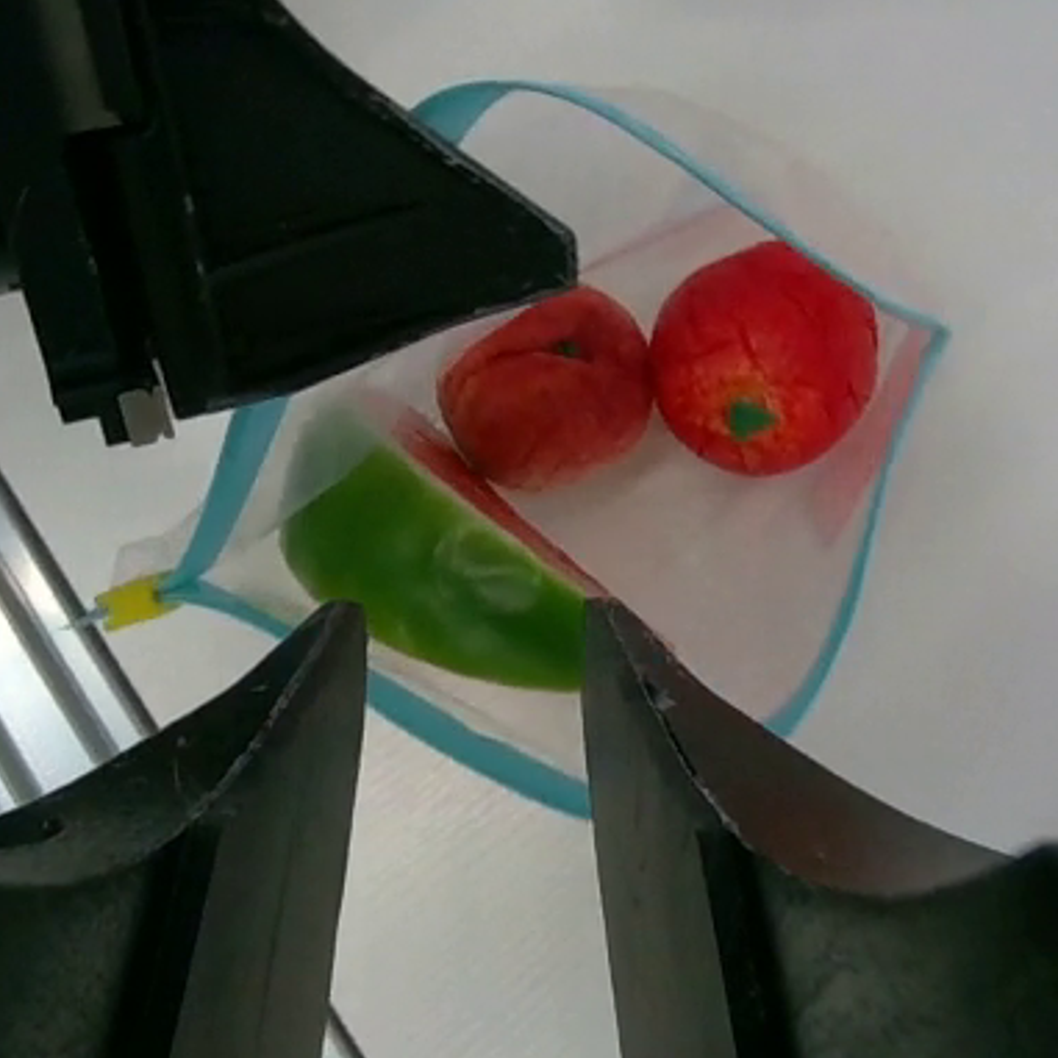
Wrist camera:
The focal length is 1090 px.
**Question:** Which direction, left or right, would a camera pan that heads away from the red tomato-like ball at 765,345?
**Answer:** left

**Question:** If the robot was trying to centre the red tomato-like ball at 765,345, did its aim overshoot to the right?
**Answer:** no

